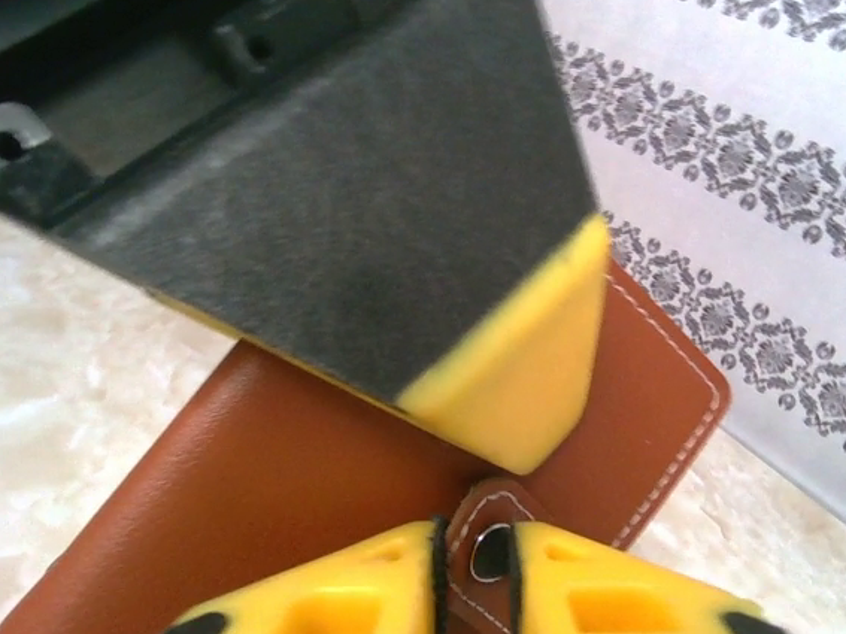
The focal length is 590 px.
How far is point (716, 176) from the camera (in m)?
0.52
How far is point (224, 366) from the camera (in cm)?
8.0
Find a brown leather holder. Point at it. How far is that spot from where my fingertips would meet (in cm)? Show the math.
Where the fingertips would meet: at (478, 551), depth ~ 9.3 cm
Brown leather holder: at (276, 469), depth ~ 7.9 cm
Ahead = object depth - fingertip depth = 7.9 - 9.3 = -1.4 cm
Right of the fingertips ~ -2.7 cm
Down from the fingertips ~ -1.6 cm
Straight-line distance = sqrt(ahead**2 + right**2 + down**2) = sqrt((-1.4)**2 + (-2.7)**2 + (-1.6)**2) = 3.4 cm
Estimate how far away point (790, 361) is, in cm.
50.3
